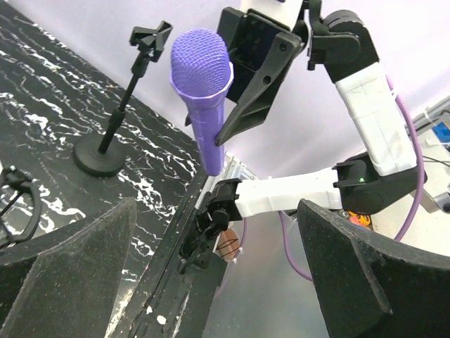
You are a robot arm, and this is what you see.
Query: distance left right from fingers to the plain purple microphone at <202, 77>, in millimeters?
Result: left: 11 millimeters
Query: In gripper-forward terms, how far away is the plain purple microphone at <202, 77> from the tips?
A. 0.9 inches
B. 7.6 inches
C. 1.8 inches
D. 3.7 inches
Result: D. 3.7 inches
